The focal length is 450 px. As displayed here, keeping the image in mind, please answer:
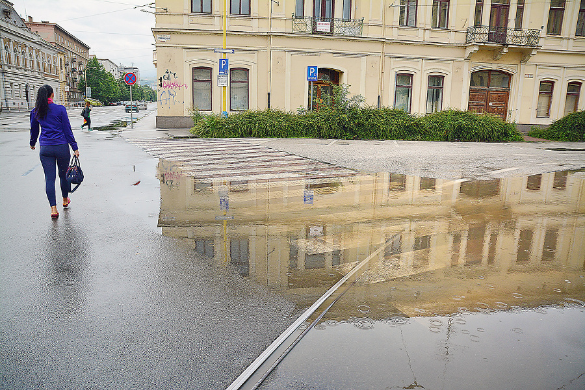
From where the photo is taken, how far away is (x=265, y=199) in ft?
27.7

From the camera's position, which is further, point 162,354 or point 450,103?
point 450,103

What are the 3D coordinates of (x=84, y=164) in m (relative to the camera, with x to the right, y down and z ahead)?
(-5.73, -0.83, 12.23)

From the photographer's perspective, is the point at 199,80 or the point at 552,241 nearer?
the point at 552,241

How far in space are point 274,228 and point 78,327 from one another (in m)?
3.36

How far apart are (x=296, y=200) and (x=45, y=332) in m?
5.44

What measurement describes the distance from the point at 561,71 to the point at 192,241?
106 feet

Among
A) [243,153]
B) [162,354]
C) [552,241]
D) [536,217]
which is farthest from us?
[243,153]

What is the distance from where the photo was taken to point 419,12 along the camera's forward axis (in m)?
28.2

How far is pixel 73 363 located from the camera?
3.07 m

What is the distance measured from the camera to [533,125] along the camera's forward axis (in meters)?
30.0

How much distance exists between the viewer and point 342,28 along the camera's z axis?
2741 centimetres

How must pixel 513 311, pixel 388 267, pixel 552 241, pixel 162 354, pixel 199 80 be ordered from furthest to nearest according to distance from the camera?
pixel 199 80 → pixel 552 241 → pixel 388 267 → pixel 513 311 → pixel 162 354

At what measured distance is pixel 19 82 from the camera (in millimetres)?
64000

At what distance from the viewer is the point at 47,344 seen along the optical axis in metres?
3.30

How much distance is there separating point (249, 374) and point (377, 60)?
2741 cm

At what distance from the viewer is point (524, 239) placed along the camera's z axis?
6242 mm

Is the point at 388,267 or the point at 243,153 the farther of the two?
the point at 243,153

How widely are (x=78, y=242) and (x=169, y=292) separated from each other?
85.8 inches

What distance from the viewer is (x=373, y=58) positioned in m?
27.9

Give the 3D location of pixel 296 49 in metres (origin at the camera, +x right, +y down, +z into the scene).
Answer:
(0.26, -8.81, 26.98)

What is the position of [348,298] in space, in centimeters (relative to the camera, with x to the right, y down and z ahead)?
(53, 97, 420)

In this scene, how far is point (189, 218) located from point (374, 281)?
3.47 metres
